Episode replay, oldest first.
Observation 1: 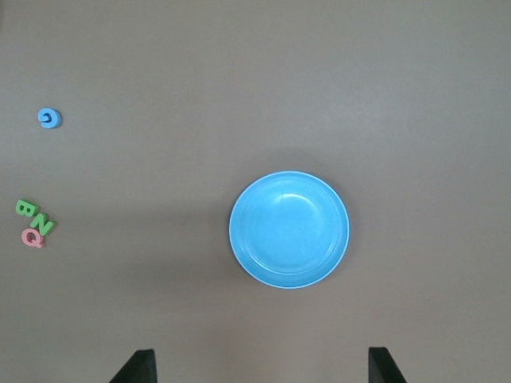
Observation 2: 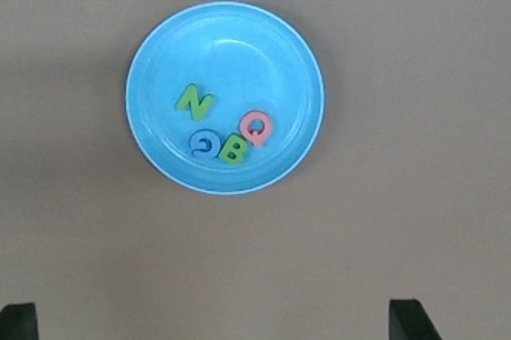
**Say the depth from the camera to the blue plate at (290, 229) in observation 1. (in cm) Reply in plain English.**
About 61.5 cm.

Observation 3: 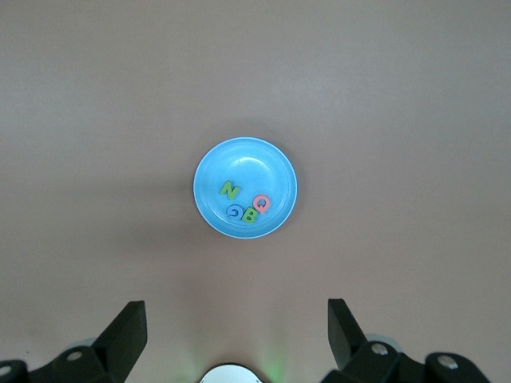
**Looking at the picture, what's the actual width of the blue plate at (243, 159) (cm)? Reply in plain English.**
roughly 19.8 cm

